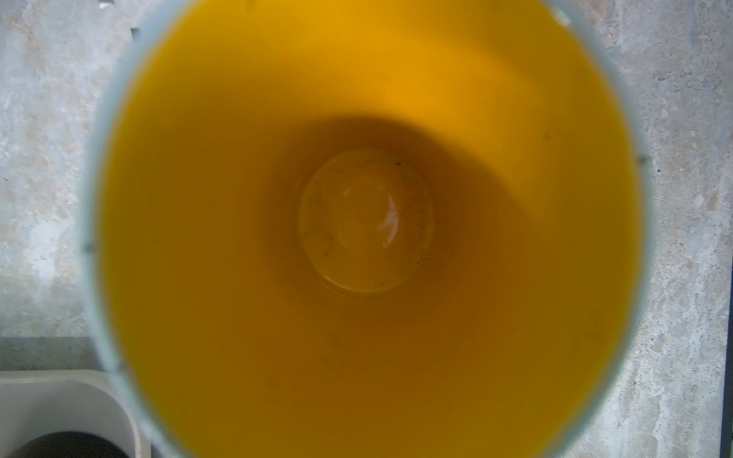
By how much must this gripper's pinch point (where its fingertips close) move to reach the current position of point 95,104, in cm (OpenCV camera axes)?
(-15.2, -11.2, 4.5)

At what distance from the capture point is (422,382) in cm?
6.7

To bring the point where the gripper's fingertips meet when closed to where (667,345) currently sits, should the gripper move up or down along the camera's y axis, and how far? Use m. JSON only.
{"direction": "down", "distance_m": 0.024}

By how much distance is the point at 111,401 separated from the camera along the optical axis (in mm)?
138

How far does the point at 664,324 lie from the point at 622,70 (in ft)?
0.516

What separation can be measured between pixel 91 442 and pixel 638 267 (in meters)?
0.240

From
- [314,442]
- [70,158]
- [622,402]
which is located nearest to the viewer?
[314,442]

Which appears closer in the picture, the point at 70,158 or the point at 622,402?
the point at 70,158

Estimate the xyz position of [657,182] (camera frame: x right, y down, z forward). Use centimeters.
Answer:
(18.1, -2.6, 16.6)

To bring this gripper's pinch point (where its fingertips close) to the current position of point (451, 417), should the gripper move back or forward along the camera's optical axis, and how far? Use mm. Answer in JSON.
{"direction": "back", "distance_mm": 40}

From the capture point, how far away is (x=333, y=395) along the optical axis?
0.209 feet

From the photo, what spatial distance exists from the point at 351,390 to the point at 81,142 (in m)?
0.189

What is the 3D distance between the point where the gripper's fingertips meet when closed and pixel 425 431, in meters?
0.043

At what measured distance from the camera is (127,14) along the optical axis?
0.140 m

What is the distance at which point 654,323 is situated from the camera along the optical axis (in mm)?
169

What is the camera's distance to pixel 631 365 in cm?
16.8

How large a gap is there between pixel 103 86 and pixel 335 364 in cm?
18.6

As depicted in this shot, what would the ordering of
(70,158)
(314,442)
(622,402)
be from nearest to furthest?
(314,442) < (70,158) < (622,402)

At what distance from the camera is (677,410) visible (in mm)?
172

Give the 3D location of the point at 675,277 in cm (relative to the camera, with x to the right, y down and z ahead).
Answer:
(19.6, 3.2, 16.9)

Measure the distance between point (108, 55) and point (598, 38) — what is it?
284mm

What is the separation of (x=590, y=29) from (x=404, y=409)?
0.222 meters

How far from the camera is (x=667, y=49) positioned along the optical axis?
16.4 cm

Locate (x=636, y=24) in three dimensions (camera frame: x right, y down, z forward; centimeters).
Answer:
(16.3, -11.8, 16.2)

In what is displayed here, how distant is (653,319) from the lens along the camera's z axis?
168mm

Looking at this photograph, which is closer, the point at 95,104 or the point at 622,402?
the point at 95,104

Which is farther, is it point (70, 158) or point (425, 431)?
point (70, 158)
